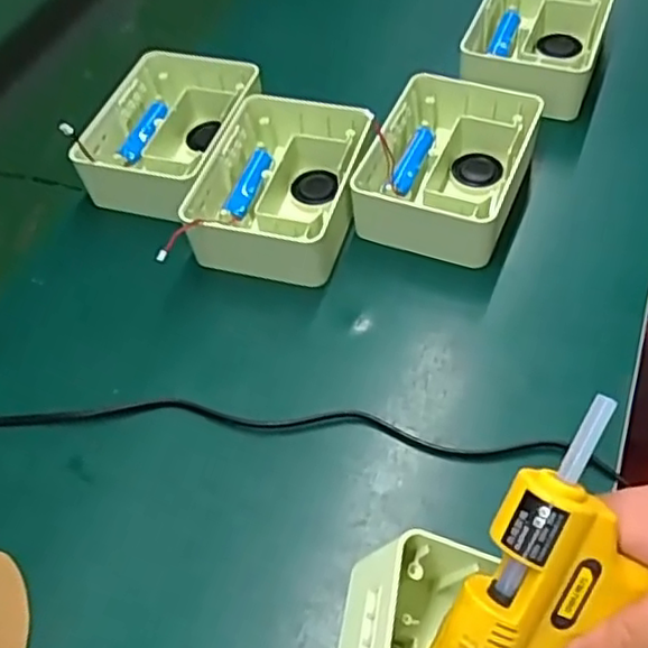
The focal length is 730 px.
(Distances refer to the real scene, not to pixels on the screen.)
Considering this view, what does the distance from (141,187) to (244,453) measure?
0.224 meters

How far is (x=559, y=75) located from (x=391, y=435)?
0.323 m

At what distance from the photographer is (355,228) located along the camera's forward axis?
54.0 cm

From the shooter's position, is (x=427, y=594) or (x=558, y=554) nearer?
(x=558, y=554)

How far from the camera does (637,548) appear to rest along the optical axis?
26.4 cm

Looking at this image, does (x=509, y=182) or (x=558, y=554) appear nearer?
(x=558, y=554)

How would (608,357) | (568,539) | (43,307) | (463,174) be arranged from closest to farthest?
(568,539) → (608,357) → (43,307) → (463,174)

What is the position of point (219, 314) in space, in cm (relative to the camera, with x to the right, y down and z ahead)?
(-7.1, -0.6, 50.2)

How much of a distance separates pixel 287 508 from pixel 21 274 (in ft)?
0.931

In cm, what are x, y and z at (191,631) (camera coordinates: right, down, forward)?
(-6.8, 15.8, 37.3)

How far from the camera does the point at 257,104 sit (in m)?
0.572

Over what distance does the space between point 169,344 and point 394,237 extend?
17.7 cm

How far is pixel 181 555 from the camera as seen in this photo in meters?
0.399

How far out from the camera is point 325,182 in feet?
1.837

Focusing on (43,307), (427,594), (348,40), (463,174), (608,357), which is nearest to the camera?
(427,594)

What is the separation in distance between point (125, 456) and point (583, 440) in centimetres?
28.5

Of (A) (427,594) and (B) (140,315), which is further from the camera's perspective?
(B) (140,315)

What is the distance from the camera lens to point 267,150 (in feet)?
1.924

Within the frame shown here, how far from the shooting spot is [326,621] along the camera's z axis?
0.380 m

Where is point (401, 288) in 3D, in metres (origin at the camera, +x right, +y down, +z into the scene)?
(0.055, -0.025, 0.509)

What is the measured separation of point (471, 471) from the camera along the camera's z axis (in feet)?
1.386

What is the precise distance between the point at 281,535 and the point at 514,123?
0.354m

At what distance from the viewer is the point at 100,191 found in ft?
1.848
